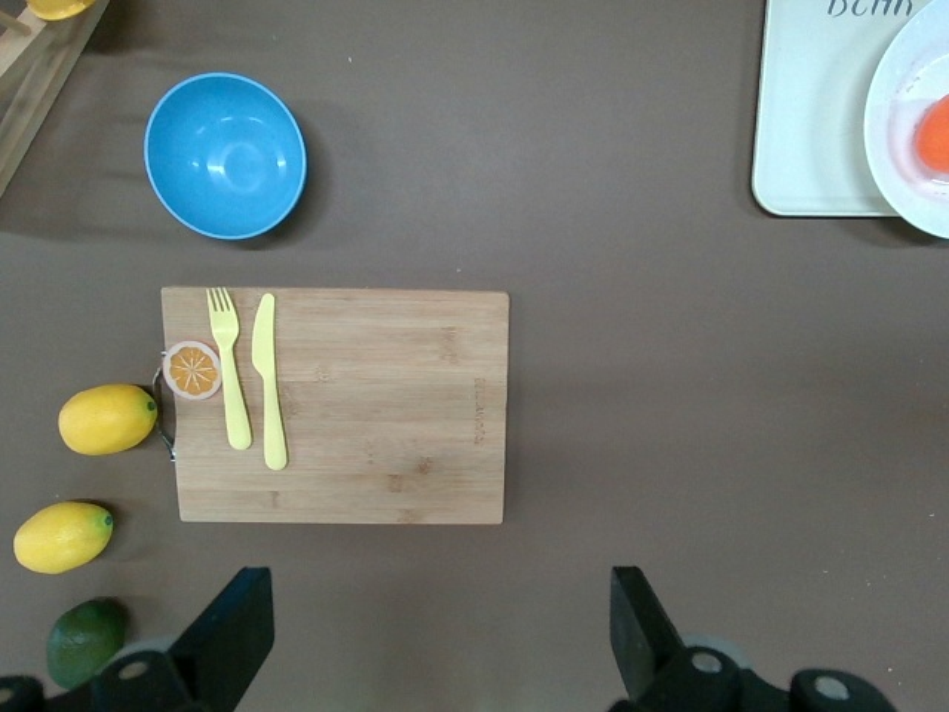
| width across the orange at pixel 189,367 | 5cm |
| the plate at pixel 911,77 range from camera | 54cm |
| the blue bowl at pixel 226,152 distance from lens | 52cm |
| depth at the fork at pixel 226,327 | 54cm |
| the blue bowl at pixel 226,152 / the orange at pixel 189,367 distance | 20cm |
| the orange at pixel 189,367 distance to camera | 55cm |
